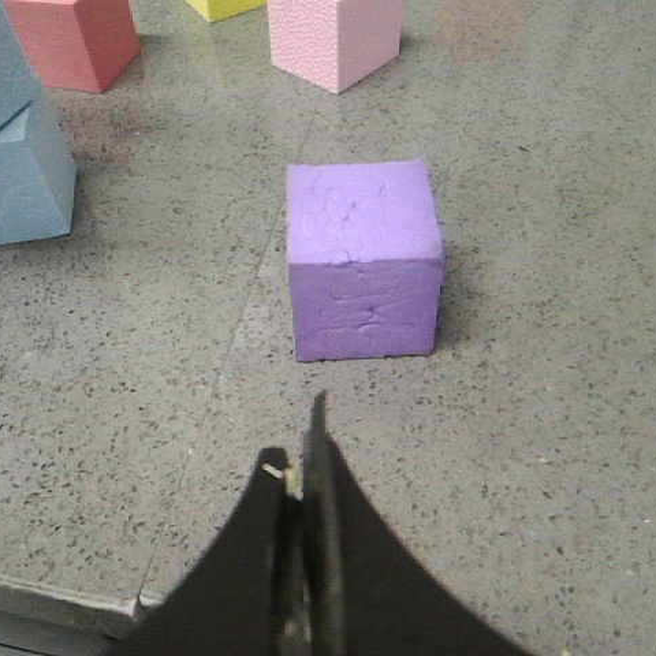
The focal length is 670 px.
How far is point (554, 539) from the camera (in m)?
0.232
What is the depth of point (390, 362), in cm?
28.7
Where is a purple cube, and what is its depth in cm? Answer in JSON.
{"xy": [366, 249], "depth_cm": 25.0}
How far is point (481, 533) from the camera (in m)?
0.236
